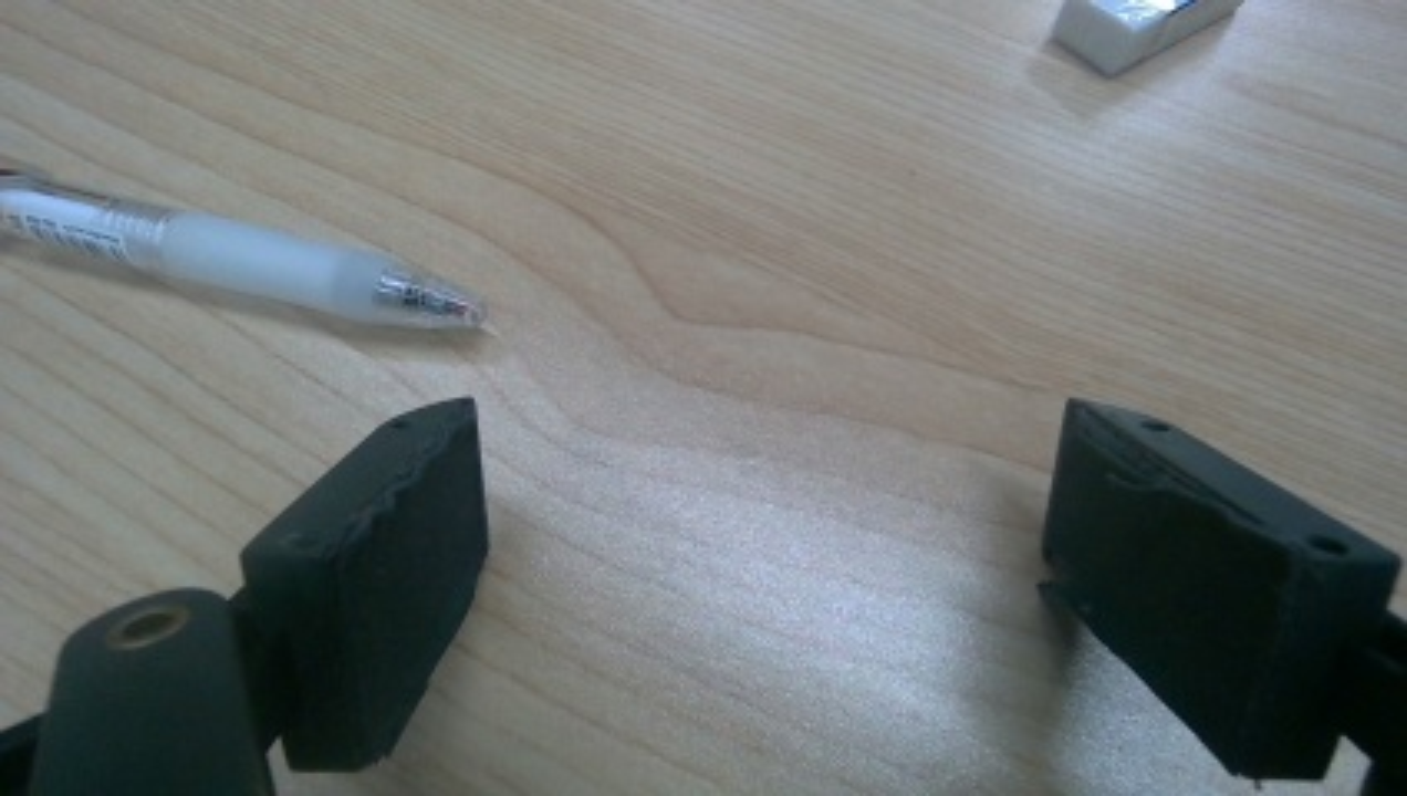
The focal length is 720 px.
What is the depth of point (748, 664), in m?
0.095
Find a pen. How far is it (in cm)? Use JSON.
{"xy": [194, 247], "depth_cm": 11.7}
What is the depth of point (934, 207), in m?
0.133
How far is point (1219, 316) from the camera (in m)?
0.121
